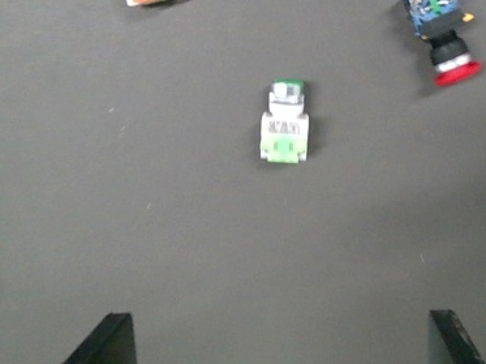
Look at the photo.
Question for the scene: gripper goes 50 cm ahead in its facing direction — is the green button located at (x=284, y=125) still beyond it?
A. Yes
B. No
B
